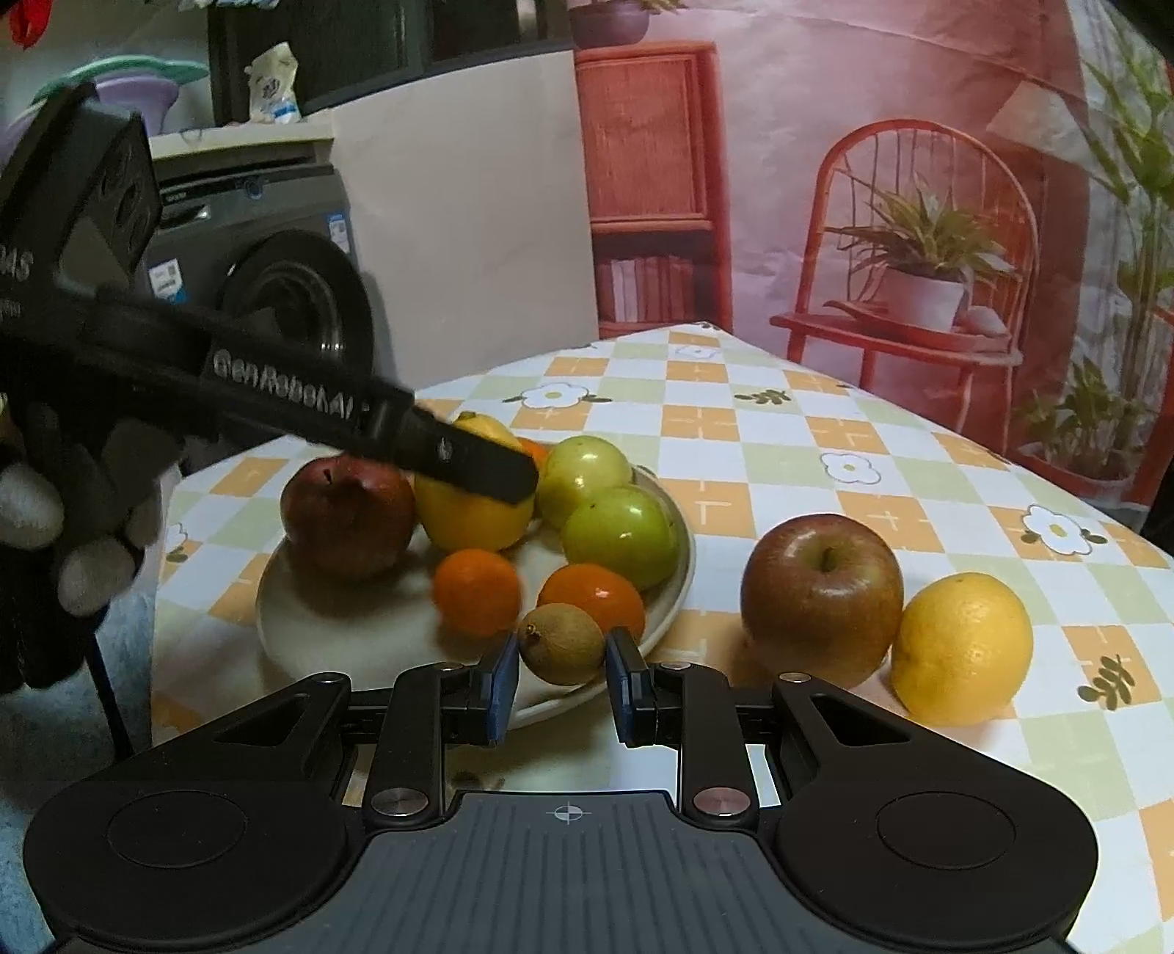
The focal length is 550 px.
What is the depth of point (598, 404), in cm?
41.9
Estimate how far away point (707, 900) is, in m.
0.041
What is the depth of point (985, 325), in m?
0.641
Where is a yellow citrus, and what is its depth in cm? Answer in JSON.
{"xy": [960, 649], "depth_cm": 13.8}
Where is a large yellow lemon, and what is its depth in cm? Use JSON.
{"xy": [470, 521], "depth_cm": 23.5}
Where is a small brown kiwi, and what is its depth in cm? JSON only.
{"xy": [561, 644], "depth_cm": 14.3}
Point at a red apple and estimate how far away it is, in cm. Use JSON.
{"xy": [821, 599], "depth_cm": 16.0}
